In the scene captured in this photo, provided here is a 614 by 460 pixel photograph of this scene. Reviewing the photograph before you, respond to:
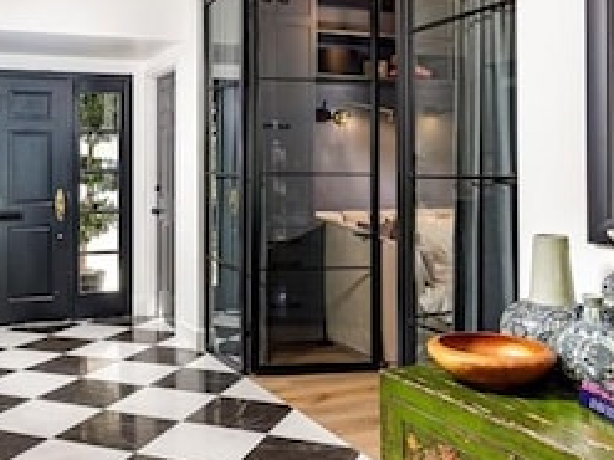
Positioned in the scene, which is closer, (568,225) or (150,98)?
(568,225)

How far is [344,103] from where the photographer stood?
463cm

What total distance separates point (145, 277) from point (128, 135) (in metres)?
1.17

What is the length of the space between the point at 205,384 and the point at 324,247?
1.11m

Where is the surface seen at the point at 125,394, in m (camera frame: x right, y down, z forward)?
(-0.98, 0.87, 4.03)

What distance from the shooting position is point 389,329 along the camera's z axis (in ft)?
15.8

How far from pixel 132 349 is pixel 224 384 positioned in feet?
3.27

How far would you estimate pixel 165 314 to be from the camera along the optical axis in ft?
20.0

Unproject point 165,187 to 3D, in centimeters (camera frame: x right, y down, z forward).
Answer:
(-113, -34, 587)

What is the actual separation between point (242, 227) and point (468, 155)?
1.98 metres

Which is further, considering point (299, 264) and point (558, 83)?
point (299, 264)

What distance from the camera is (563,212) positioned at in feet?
7.43

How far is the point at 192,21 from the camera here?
4976mm

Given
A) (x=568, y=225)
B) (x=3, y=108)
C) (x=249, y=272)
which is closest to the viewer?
(x=568, y=225)

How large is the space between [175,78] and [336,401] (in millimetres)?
2640

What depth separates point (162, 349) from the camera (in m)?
5.06

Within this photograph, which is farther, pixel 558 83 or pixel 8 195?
pixel 8 195

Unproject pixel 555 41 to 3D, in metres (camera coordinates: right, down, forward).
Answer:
(0.67, -0.53, 2.25)

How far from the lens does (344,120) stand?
183 inches

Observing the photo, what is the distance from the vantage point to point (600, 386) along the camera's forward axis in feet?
5.51

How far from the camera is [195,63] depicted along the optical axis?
16.1ft

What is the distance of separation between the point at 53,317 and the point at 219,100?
93.0 inches

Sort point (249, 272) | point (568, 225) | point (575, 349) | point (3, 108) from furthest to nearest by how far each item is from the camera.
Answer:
point (3, 108)
point (249, 272)
point (568, 225)
point (575, 349)
